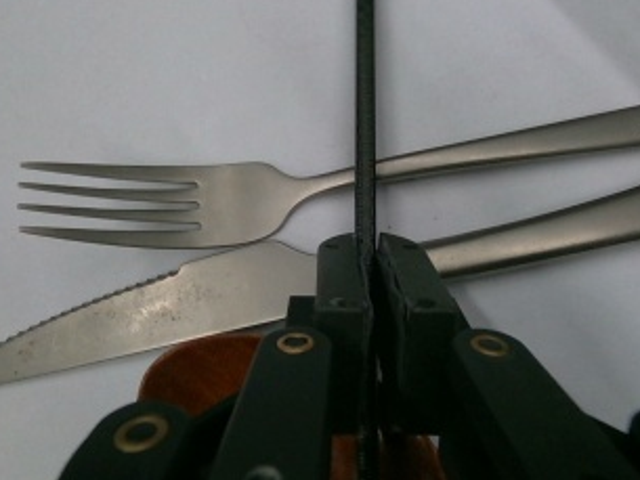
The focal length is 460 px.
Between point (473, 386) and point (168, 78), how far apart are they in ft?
0.398

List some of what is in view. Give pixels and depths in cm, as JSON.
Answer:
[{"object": "fork", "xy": [194, 202], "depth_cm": 12.3}, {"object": "black chopstick", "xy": [364, 112], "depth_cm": 12.5}, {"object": "knife", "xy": [150, 309], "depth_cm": 11.6}]

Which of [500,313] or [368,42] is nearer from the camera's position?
[500,313]

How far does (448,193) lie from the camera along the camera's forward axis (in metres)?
0.119

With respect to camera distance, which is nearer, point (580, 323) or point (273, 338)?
point (273, 338)

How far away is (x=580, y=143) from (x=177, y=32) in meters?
0.121

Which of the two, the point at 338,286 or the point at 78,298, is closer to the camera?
the point at 338,286

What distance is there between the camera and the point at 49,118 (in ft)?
0.445

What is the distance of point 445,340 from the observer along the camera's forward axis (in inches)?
2.85

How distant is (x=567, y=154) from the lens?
0.119 meters

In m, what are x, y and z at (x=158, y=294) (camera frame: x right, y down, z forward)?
(-0.041, 0.014, 0.117)

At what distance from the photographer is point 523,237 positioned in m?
0.110

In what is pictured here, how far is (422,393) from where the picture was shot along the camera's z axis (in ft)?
0.242

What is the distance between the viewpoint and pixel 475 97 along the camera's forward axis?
5.00 inches

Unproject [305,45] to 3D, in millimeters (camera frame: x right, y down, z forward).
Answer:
(-4, -59, 136)

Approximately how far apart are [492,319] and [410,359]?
0.148 ft

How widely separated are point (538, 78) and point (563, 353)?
0.246ft

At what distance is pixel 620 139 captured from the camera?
118 millimetres
